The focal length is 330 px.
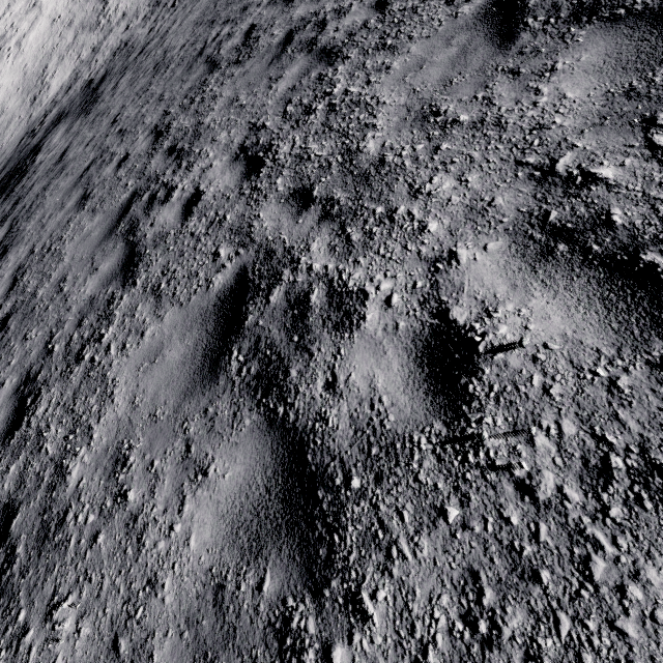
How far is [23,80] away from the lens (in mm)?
22047

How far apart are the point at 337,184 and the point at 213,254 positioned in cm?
152

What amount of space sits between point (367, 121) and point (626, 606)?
4.06m

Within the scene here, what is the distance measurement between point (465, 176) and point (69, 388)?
4452 millimetres

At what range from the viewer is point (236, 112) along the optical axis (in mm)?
5410

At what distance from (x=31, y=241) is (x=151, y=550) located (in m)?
8.29

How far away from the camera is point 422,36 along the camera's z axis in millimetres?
3879

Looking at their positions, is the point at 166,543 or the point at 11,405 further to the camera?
the point at 11,405

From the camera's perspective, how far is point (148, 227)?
15.7 ft

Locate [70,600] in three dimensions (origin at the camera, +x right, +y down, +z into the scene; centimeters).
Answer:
(-181, 187, 231)

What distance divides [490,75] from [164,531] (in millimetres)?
4553

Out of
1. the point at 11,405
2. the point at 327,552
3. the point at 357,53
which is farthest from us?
the point at 357,53

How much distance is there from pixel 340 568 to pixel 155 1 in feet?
84.9

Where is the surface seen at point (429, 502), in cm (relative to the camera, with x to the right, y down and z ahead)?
(48, 85, 164)

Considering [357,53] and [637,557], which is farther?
[357,53]

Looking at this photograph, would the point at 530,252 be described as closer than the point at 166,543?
Yes

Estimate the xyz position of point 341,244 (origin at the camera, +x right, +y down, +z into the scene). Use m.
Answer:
(0.08, -0.73, 2.80)

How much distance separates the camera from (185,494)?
230cm

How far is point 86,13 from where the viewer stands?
867 inches

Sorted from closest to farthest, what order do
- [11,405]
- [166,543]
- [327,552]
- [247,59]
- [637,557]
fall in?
[637,557]
[327,552]
[166,543]
[11,405]
[247,59]

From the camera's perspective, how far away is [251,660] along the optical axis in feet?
5.44

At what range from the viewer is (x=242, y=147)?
4.64 metres

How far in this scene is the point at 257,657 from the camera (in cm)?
165
